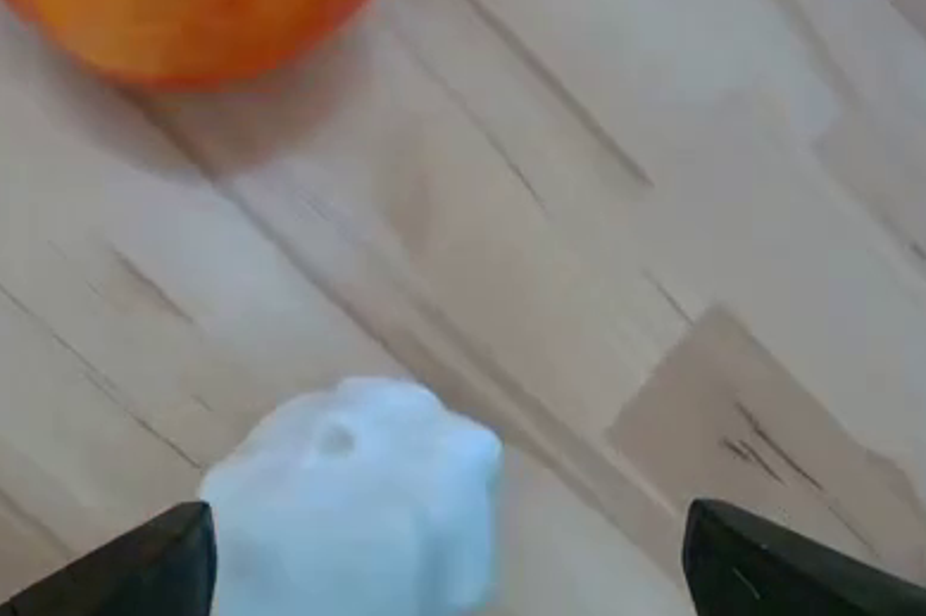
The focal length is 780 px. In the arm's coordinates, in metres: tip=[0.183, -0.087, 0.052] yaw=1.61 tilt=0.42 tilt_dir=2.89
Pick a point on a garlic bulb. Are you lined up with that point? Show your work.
Garlic bulb: pixel (353, 541)
Spot straight below the gripper: (422, 520)
Offset right in the picture ≈ -0.012 m
Offset up in the picture ≈ -0.004 m
Picture right, in the arm's axes = (cos(yaw), sin(yaw)) = (cos(1.61), sin(1.61)) = (-0.039, 0.999)
Picture up, in the arm's axes = (-sin(yaw), cos(yaw)) = (-0.999, -0.039)
Move = offset right × picture right + offset up × picture up = -0.012 × (-0.039, 0.999) + (-0.004) × (-0.999, -0.039) = (0.004, -0.012) m
New position = tip + move = (0.183, -0.087) + (0.004, -0.012) = (0.187, -0.099) m
Distance to move = √(0.004² + (-0.012)²) = 0.013 m
Lined up (within 0.02 m)? 0.013 < 0.02, so yes
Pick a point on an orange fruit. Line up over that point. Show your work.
Orange fruit: pixel (182, 17)
Spot straight below the gripper: (422, 520)
Offset right in the picture ≈ -0.041 m
Offset up in the picture ≈ 0.082 m
Picture right, in the arm's axes = (cos(yaw), sin(yaw)) = (cos(1.61), sin(1.61)) = (-0.039, 0.999)
Picture up, in the arm's axes = (-sin(yaw), cos(yaw)) = (-0.999, -0.039)
Move = offset right × picture right + offset up × picture up = -0.041 × (-0.039, 0.999) + 0.082 × (-0.999, -0.039) = (-0.080, -0.044) m
New position = tip + move = (0.183, -0.087) + (-0.080, -0.044) = (0.103, -0.131) m
Distance to move = √((-0.080)² + (-0.044)²) = 0.091 m
Lined up already (within 0.02 m)? 0.091 ≥ 0.02, so no
